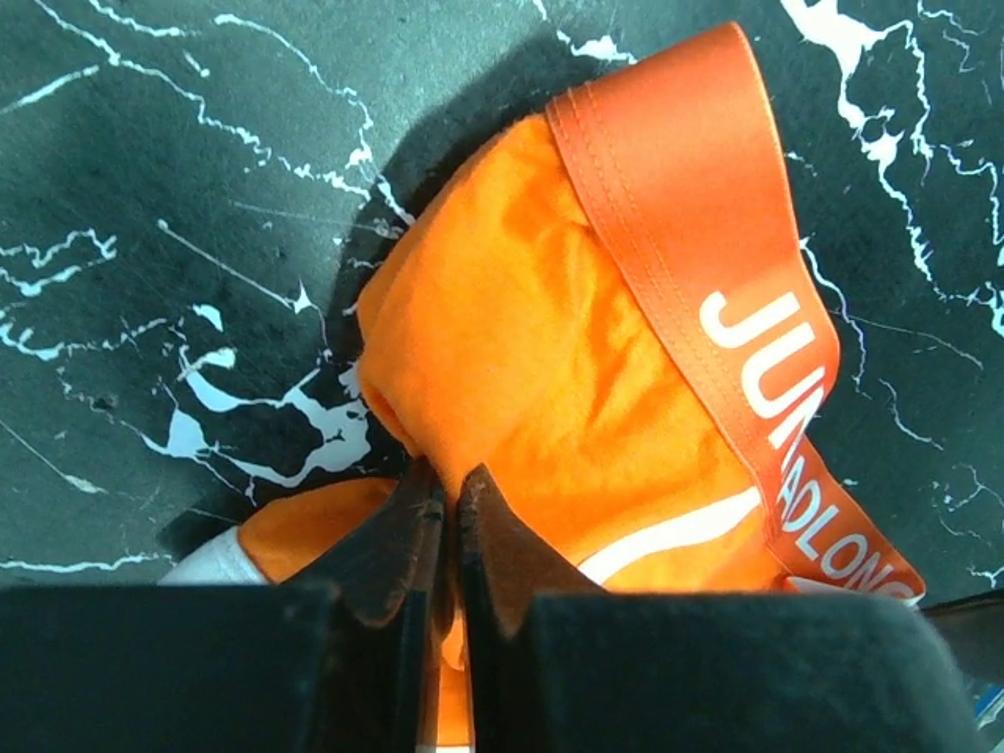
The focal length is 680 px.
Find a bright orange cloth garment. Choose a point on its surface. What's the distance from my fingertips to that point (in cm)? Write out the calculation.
Where the fingertips would meet: pixel (450, 464), depth ≈ 14.9 cm
Bright orange cloth garment: pixel (600, 345), depth ≈ 13.4 cm
Forward = object depth - fingertip depth = 13.4 - 14.9 = -1.5 cm
Right of the fingertips ≈ 3.0 cm
Down from the fingertips ≈ -2.5 cm
Straight-line distance = √(forward² + right² + down²) = √((-1.5)² + 3.0² + (-2.5)²) = 4.2 cm
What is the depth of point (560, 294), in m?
0.125
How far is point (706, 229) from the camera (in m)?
0.121
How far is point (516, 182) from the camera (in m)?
0.118
